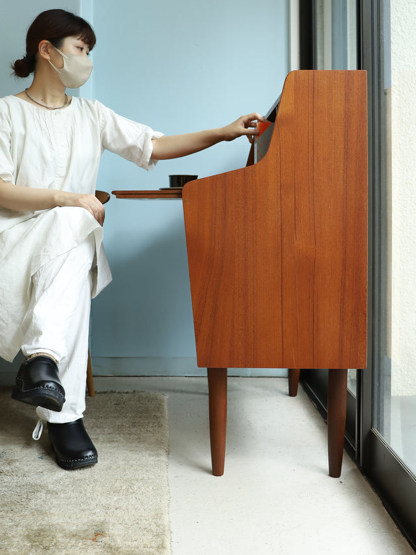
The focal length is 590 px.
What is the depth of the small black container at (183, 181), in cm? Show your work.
Opposite edges: (168, 178), (197, 178)
True span ≈ 8.7 cm
Span in the image = 197 - 168 = 29 px
Depth = focal length × true span / span in the image = 590 × 8.7 / 29 = 177.0 cm
